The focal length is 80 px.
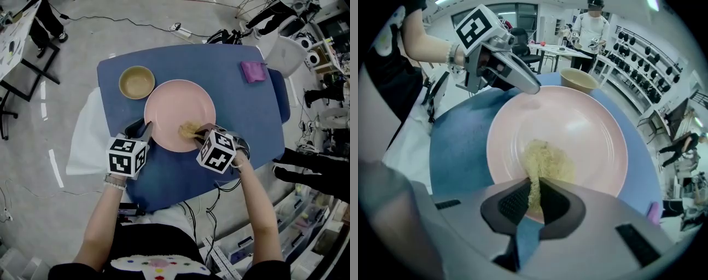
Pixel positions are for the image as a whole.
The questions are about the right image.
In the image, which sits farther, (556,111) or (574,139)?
(556,111)

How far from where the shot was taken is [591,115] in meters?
0.17

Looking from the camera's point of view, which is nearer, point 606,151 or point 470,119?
point 606,151

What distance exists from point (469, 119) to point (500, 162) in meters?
0.14

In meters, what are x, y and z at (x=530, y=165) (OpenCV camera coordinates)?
(-0.008, 0.040, 0.111)

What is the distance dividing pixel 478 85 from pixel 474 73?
2.8 centimetres

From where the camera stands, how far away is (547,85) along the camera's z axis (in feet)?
0.55

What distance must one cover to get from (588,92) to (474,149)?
0.29 m

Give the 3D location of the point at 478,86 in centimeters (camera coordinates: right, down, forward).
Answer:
(-11.6, -10.3, 13.3)

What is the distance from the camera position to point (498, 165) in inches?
4.14

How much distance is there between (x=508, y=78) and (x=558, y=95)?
0.11m

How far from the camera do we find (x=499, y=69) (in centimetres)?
10.9

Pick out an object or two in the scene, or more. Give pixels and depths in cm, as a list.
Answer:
- plate [588,130]: 15.5 cm
- sponge [544,161]: 11.5 cm

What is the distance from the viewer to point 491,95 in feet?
0.65

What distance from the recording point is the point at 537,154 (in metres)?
0.12

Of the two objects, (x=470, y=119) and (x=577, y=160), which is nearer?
(x=577, y=160)

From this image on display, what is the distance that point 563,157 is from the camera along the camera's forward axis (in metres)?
0.12

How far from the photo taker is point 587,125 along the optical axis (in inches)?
6.34
